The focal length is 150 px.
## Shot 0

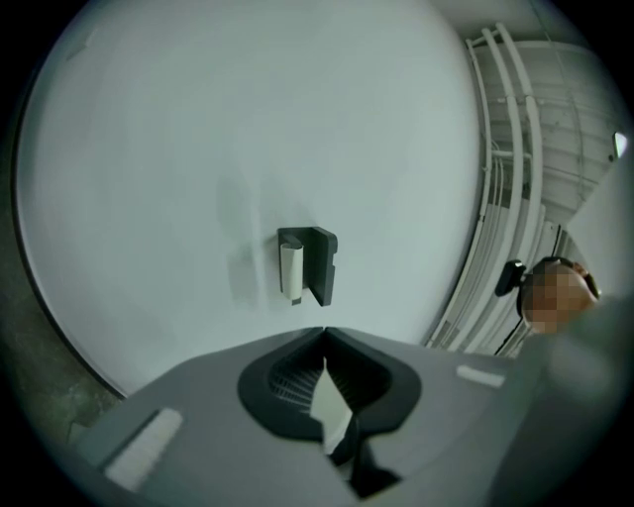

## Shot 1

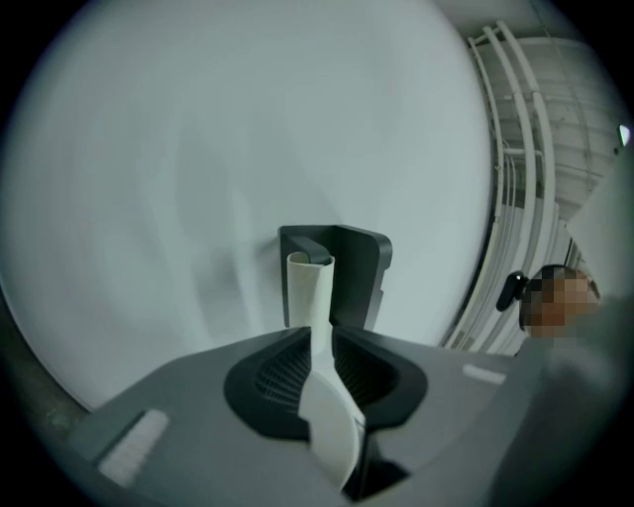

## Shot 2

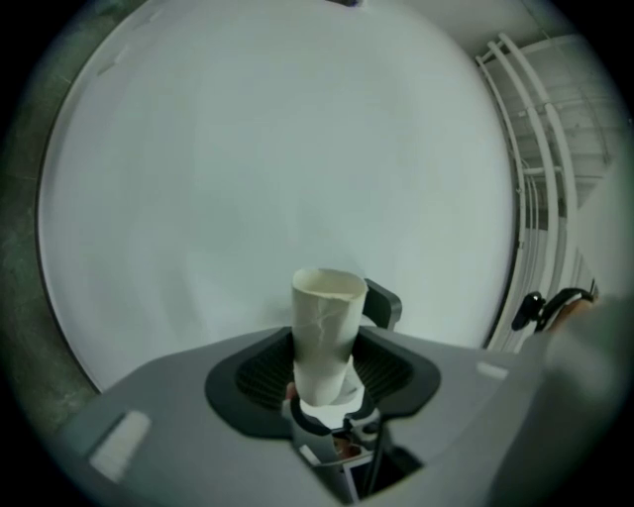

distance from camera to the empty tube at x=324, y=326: 9cm.
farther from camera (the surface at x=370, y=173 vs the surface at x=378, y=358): The surface at x=370, y=173.
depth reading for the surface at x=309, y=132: 20cm.
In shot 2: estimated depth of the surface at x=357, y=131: 22cm.
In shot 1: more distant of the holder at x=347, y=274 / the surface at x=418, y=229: The surface at x=418, y=229.
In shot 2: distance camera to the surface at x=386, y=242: 26cm.
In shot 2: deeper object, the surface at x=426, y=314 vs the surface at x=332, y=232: The surface at x=426, y=314.
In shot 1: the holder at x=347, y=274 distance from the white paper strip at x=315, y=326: 8cm.
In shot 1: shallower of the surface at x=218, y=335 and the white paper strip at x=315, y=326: The white paper strip at x=315, y=326.
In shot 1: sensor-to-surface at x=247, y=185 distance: 15cm.
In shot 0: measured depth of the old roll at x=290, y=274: 27cm.
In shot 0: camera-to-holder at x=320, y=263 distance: 32cm.
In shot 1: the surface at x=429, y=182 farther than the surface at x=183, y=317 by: 12cm.
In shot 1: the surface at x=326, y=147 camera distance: 17cm.
